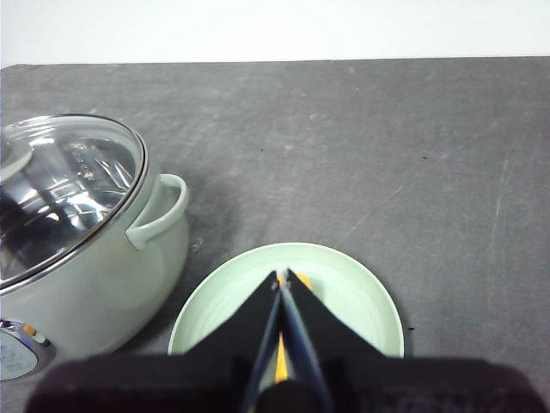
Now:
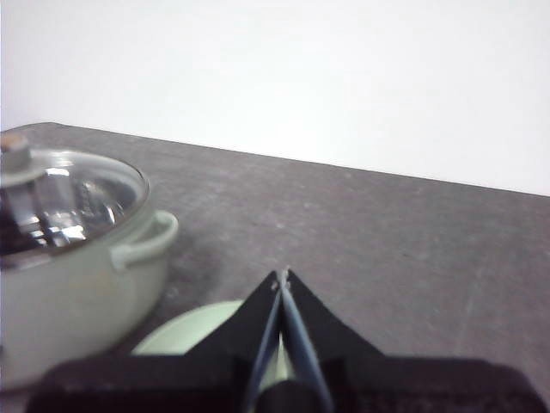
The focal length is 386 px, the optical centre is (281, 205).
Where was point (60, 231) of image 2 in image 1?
[66, 201]
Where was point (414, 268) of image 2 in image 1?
[436, 170]
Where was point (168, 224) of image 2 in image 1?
[176, 186]
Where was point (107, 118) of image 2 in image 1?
[75, 48]
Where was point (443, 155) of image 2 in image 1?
[456, 27]
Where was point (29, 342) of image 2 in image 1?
[75, 334]
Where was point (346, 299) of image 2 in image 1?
[371, 219]
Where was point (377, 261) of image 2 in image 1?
[397, 170]
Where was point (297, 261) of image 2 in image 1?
[314, 186]
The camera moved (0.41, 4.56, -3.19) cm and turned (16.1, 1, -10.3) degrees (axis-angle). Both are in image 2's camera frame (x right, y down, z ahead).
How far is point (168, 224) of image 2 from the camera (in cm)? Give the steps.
Same point in image 1: (176, 186)
Lens distortion: small
With the camera's turn undone = (176, 186) rotated by (-16.1, -1, 10.3) degrees = (162, 276)
Parallax in y = 276 − 224 = 52 px
Pixels from centre = 276 − 205 = 71 px
Depth = (focal length × move down − pixels from centre × move ahead) / parallax = (386 × 4.56 − 71 × (-3.19)) / 52 = (1760.16 − (-226.49)) / 52 = 1986.65 / 52 = 38.2 cm
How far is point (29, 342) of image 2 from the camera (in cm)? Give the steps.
Same point in image 1: (75, 334)
Lens distortion: small
With the camera's turn undone = (75, 334) rotated by (-16.1, -1, 10.3) degrees = (4, 424)
Parallax in y = 424 − 342 = 82 px
Pixels from centre = 424 − 205 = 219 px
Depth = (focal length × move down − pixels from centre × move ahead) / parallax = (386 × 4.56 − 219 × (-3.19)) / 82 = (1760.16 − (-698.61)) / 82 = 2458.77 / 82 = 30.0 cm
